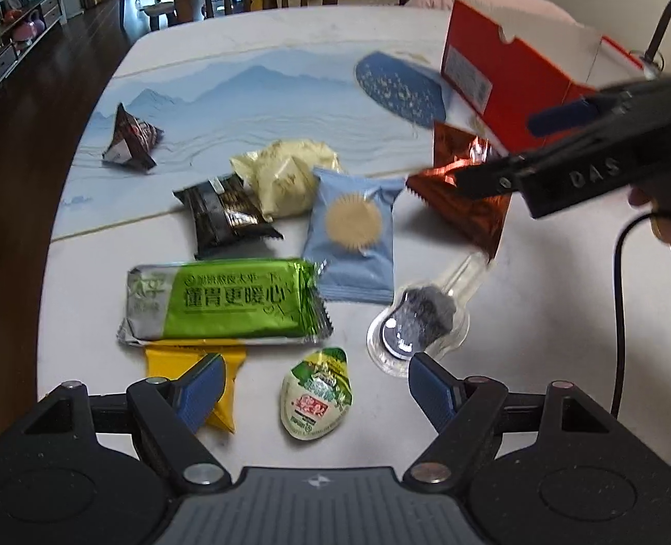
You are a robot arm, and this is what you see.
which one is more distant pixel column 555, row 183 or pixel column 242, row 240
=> pixel column 242, row 240
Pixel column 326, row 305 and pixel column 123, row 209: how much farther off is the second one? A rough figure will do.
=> approx. 0.04 metres
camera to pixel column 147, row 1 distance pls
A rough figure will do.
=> approx. 2.84 metres
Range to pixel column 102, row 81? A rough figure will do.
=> approx. 1.90 metres
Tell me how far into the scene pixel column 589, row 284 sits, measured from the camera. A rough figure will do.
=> approx. 0.26 metres
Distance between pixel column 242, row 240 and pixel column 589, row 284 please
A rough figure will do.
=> approx. 0.26 metres
